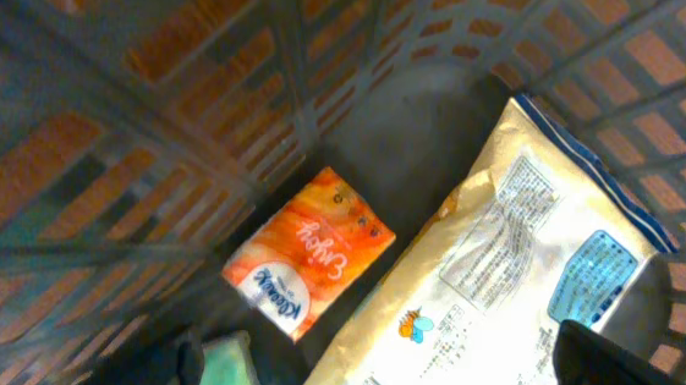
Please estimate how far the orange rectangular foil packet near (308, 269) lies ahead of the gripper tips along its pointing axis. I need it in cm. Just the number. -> 8.3
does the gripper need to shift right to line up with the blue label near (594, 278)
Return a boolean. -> true
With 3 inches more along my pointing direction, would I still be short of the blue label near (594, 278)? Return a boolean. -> true
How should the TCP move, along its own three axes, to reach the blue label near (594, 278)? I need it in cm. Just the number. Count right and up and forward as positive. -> 12.2, -6.3, 10.6
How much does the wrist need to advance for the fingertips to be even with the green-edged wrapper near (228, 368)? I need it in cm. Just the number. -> 6.0
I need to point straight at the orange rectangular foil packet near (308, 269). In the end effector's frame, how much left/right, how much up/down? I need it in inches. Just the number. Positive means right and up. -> -1.2, -1.6
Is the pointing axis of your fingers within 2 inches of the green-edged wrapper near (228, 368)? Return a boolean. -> false
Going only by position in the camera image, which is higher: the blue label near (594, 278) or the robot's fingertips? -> the blue label near (594, 278)
